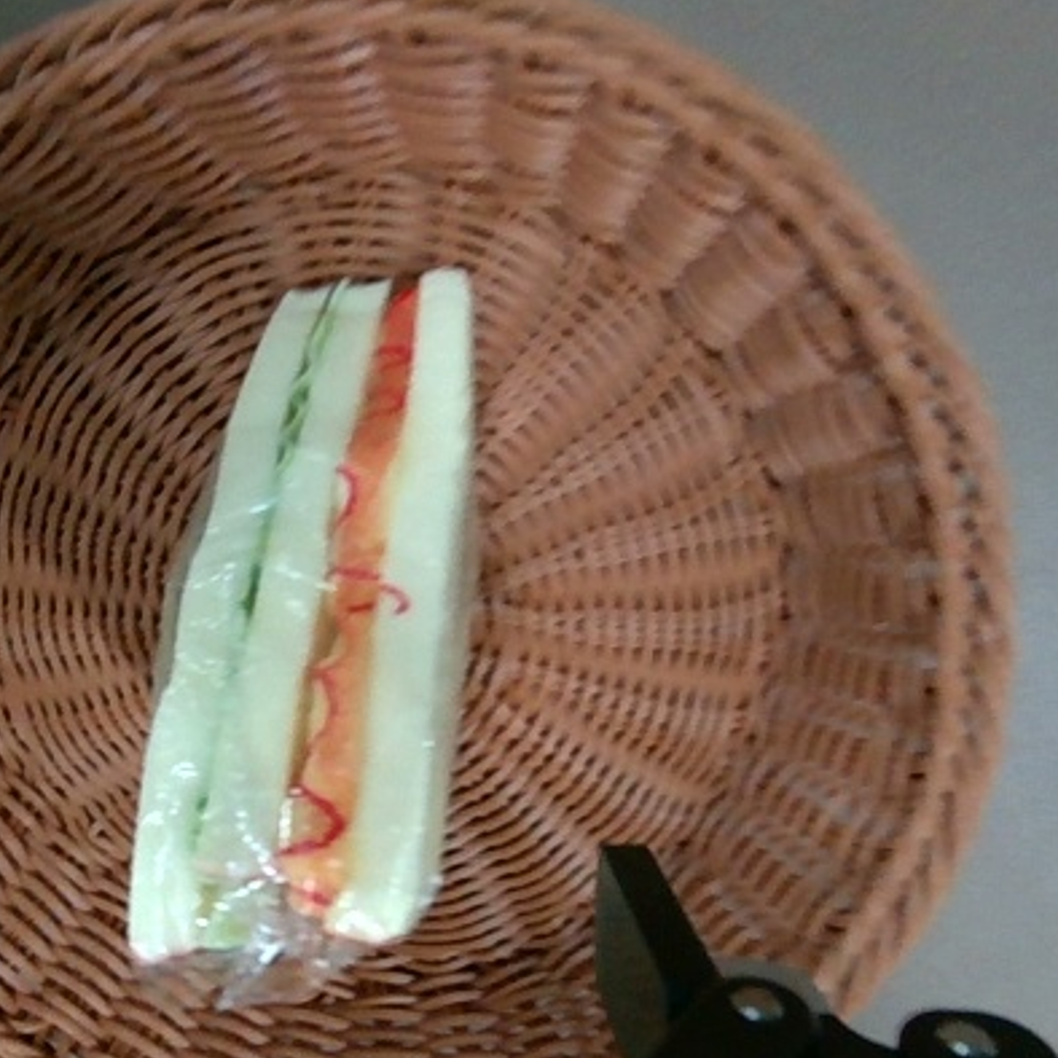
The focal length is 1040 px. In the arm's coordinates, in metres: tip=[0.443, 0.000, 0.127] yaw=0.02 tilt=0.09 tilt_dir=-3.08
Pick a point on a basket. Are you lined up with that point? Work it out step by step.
Basket: at (745, 508)
Spot straight below the gripper: (354, 841)
Offset right in the image ≈ 0.083 m
Offset up in the image ≈ 0.035 m
Image right, in the arm's axes = (cos(yaw), sin(yaw)) = (cos(0.02), sin(0.02)) = (1.000, 0.020)
Image up, in the arm's axes = (-sin(yaw), cos(yaw)) = (-0.020, 1.000)
Move = offset right × image right + offset up × image up = 0.083 × (1.000, 0.020) + 0.035 × (-0.020, 1.000) = (0.082, 0.037) m
New position = tip + move = (0.443, 0.000) + (0.082, 0.037) = (0.525, 0.037) m
Distance to move = √(0.082² + 0.037²) = 0.090 m
Lined up (within 0.02 m)? 0.090 ≥ 0.02, so no
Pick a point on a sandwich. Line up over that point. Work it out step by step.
Sandwich: at (318, 627)
Spot straight below the gripper: (354, 841)
Offset right in the image ≈ -0.010 m
Offset up in the image ≈ 0.027 m
Image right, in the arm's axes = (cos(yaw), sin(yaw)) = (cos(0.02), sin(0.02)) = (1.000, 0.020)
Image up, in the arm's axes = (-sin(yaw), cos(yaw)) = (-0.020, 1.000)
Move = offset right × image right + offset up × image up = -0.010 × (1.000, 0.020) + 0.027 × (-0.020, 1.000) = (-0.011, 0.027) m
New position = tip + move = (0.443, 0.000) + (-0.011, 0.027) = (0.432, 0.027) m
Distance to move = √((-0.011)² + 0.027²) = 0.029 m
Lined up before the move (within 0.02 m)? 0.029 ≥ 0.02, so no
